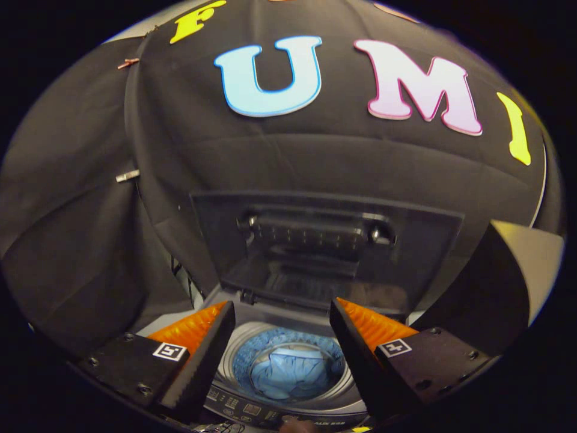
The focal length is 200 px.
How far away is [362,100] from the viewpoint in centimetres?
37.8

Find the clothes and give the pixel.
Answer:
(290, 373)

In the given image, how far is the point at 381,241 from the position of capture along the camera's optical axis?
0.21m

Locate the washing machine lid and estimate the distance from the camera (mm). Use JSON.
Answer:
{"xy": [326, 246], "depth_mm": 234}

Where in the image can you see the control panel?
[247,410]

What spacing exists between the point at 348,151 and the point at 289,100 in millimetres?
220

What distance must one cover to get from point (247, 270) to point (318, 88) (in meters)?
0.51

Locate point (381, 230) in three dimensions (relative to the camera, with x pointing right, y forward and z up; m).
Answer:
(0.104, 0.204, -0.016)

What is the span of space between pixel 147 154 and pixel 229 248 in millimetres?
696

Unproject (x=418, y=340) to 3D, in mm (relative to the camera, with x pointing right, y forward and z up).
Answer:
(65, 61, -68)

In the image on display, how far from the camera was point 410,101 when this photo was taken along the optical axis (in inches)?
13.14

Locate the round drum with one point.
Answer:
[247, 343]

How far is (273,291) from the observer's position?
1.087 ft

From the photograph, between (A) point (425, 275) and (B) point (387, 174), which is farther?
(B) point (387, 174)

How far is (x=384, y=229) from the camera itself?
0.20 m

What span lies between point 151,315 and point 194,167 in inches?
47.31

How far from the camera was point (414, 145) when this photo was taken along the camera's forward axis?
0.39 m

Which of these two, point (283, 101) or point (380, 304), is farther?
point (283, 101)

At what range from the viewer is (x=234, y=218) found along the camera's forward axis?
26.3 cm

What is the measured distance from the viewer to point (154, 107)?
1.692 feet

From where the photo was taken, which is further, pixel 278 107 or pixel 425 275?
pixel 278 107
